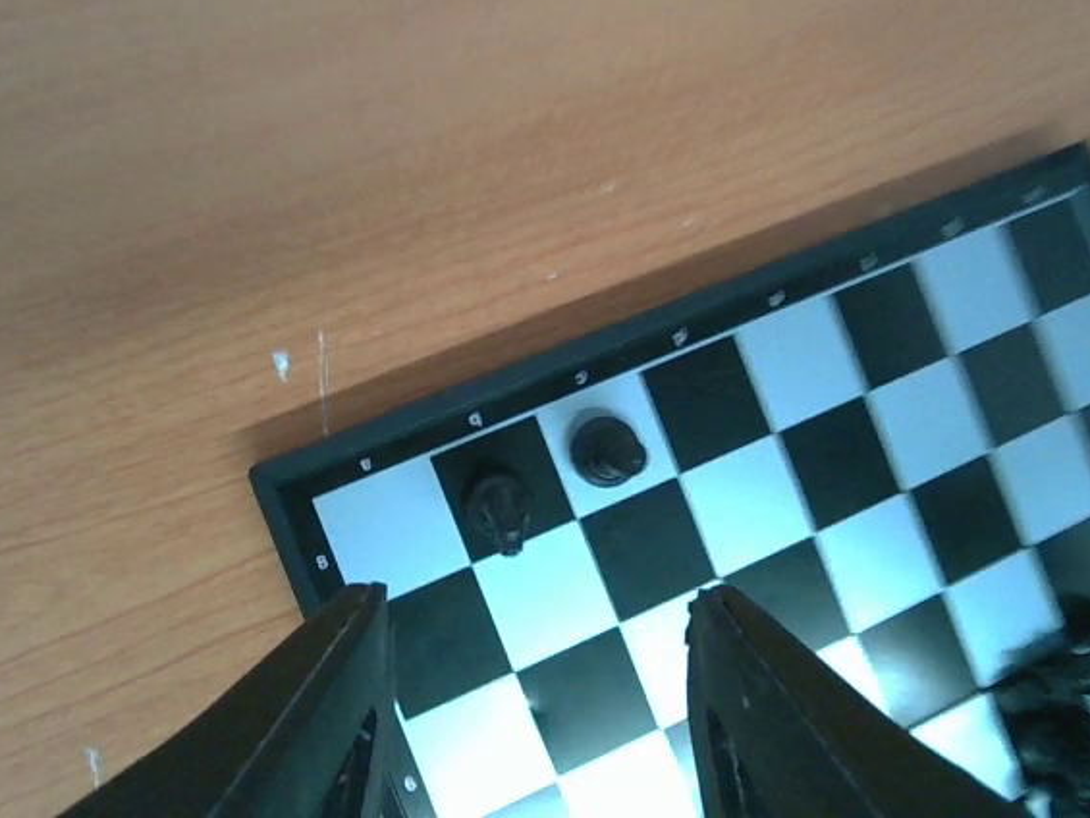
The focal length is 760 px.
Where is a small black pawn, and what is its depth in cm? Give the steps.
Position in the image: (608, 452)
Endpoints: (587, 423), (625, 481)
Size in pixels = √((625 - 587)² + (481 - 423)²) = 69 px
Physical size ≈ 1.9 cm
Depth = focal length × physical size / size in pixels = 760 × 1.9 / 69 = 20.9 cm
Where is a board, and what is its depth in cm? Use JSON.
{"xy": [896, 423], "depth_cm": 22.6}
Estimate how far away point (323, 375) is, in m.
0.219
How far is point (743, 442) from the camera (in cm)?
21.8
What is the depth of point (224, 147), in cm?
22.0
